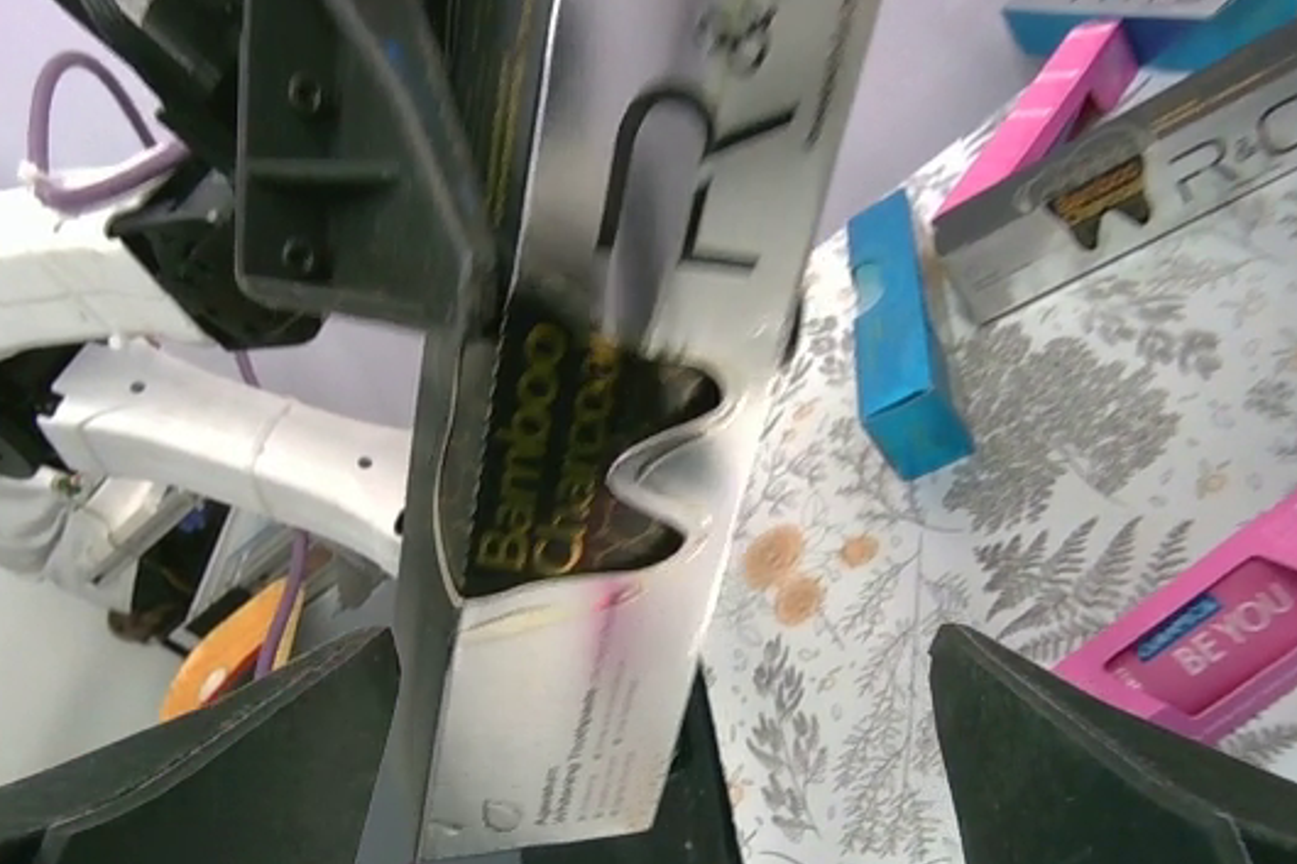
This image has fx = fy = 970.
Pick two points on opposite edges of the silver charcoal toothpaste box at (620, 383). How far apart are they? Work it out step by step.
True span: about 5.2 cm
Edges: (432, 335), (761, 420)
Span in the image = sqrt((761 - 432)^2 + (420 - 335)^2) = 340 px
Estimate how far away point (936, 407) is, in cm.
45.1
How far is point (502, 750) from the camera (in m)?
0.167
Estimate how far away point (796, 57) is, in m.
0.126
